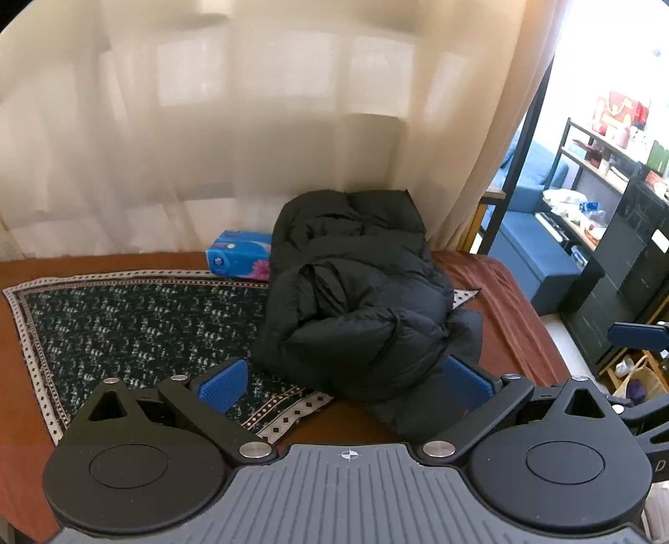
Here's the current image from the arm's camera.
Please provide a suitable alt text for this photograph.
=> A robotic gripper faces a crumpled dark puffer jacket and a blue package resting on layered fabrics beside a pale curtain.
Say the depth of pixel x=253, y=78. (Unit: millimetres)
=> The depth of pixel x=253, y=78 is 415mm.
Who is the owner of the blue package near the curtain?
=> The owner of the blue package cannot be determined from the photograph.
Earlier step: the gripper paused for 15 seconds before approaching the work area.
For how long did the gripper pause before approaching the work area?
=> The gripper paused for 15 seconds.
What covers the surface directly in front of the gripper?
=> The surface is covered with a reddish-brown fabric, on which a dark patterned cloth with a light border is laid.
